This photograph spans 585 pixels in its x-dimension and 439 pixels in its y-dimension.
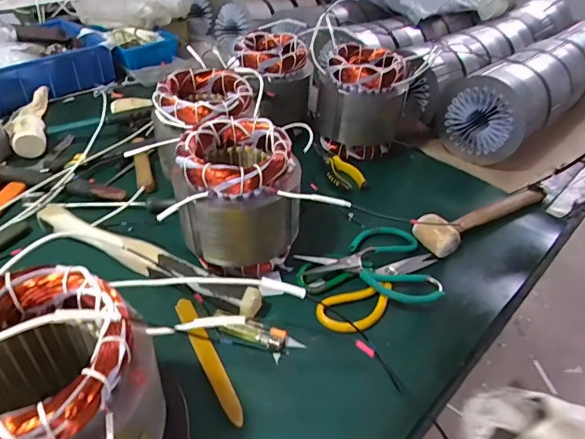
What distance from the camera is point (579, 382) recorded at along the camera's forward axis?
1.329 metres

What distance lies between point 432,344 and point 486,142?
449mm

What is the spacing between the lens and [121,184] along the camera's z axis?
704 mm

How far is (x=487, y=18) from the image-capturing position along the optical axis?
1.192m

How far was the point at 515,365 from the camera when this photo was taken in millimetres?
1368

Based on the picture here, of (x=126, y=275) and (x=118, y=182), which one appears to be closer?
(x=126, y=275)

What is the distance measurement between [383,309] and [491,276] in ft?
0.557

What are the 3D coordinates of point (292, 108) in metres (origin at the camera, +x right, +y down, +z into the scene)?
(-0.001, -0.203, 0.790)

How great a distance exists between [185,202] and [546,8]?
1.344 meters

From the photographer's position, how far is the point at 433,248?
0.593 metres

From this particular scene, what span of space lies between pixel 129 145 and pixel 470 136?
61.1cm

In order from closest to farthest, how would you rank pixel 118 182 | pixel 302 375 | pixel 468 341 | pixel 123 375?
1. pixel 123 375
2. pixel 302 375
3. pixel 468 341
4. pixel 118 182

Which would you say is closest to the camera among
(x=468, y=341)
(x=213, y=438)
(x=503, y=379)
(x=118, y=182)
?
(x=213, y=438)

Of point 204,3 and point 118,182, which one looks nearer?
point 118,182

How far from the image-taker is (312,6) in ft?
3.952

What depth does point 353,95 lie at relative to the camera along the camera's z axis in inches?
28.82

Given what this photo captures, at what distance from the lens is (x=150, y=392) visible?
0.331 m

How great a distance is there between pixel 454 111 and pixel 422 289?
16.33 inches

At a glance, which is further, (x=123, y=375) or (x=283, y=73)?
(x=283, y=73)

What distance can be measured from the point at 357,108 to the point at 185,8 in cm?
60.7

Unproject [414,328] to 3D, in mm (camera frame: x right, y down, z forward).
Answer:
(144, 129, 509)

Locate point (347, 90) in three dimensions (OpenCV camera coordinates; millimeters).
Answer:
(93, -219, 733)

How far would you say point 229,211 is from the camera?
1.578 feet
